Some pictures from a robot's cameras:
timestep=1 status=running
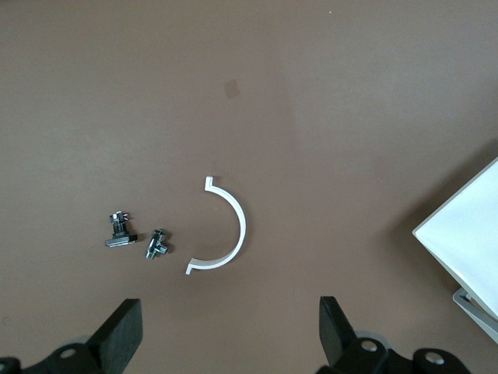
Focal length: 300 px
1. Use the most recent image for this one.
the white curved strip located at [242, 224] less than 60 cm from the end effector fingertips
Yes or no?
yes
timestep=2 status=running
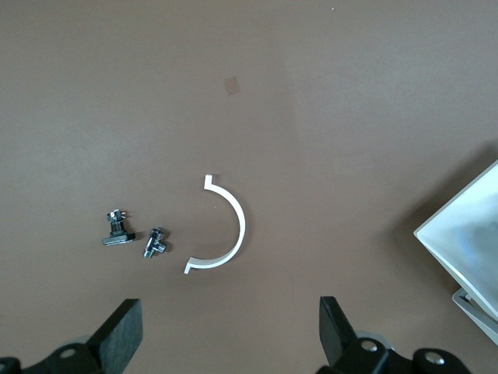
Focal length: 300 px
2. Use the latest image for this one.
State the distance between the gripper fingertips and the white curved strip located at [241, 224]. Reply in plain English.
The gap between the jaw tips and the white curved strip located at [241, 224] is about 39.9 cm.
